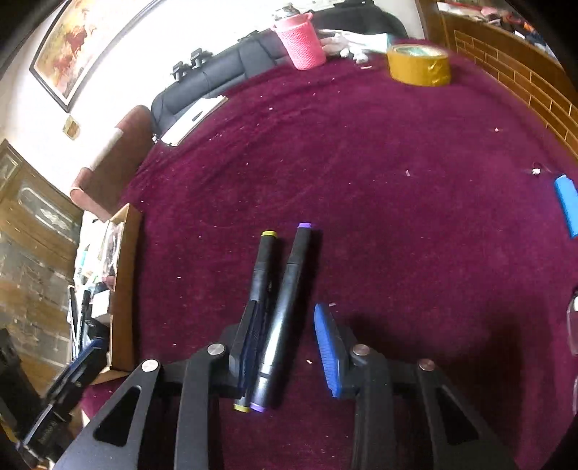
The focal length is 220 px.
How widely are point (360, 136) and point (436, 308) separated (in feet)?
0.649

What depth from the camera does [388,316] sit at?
5.25 inches

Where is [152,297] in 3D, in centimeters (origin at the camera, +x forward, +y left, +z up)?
(24.2, 16.9, -6.2)

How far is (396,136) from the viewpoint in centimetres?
20.0

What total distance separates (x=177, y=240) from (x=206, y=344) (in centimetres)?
15.0

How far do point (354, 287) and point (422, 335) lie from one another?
0.200 feet

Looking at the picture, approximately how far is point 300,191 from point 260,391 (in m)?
0.182

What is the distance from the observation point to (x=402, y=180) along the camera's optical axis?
174mm

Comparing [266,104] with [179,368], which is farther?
[266,104]

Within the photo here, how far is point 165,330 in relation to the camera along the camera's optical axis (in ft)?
0.682

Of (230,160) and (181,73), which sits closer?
(230,160)

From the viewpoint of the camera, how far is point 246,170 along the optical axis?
0.274m

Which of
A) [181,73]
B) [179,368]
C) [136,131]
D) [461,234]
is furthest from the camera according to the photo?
[136,131]

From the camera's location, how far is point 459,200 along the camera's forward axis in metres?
0.142

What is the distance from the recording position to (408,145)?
0.188 meters

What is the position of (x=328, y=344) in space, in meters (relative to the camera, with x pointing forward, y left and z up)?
(0.087, -0.018, -0.040)

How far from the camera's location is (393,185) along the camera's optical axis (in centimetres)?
17.6
